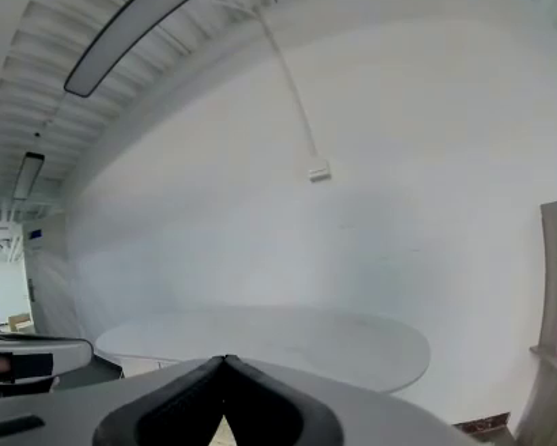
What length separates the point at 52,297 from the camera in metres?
1.48

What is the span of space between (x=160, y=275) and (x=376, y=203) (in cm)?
127.0

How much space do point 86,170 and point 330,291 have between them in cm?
262.3

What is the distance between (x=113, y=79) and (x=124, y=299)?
1814mm

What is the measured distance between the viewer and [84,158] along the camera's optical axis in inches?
66.67

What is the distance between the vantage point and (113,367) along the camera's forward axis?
4.248 ft

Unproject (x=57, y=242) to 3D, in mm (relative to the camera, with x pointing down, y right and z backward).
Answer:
(147, -2789, -1679)

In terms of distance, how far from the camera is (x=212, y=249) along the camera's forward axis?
1.05 meters

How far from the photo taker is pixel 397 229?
798 millimetres

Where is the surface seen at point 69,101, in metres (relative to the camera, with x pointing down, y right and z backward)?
(-1.131, -1.629, -1.064)

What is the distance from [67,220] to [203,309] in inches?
97.47

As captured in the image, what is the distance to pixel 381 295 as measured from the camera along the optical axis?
0.79 m

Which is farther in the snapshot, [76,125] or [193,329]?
[76,125]

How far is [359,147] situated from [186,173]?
92.8 centimetres

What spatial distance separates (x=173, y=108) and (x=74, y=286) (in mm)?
2430

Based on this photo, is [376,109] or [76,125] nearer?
[376,109]

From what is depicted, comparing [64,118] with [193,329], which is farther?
[64,118]

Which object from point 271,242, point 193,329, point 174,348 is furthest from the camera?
point 271,242

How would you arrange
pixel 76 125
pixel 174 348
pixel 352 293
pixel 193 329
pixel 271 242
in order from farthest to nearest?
pixel 76 125 > pixel 271 242 > pixel 352 293 > pixel 193 329 > pixel 174 348

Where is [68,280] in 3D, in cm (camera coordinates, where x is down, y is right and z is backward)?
(67.2, -267.1, -170.0)

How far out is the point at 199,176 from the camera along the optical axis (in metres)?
1.12

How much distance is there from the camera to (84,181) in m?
1.65

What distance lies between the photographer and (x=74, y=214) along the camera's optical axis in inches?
67.55
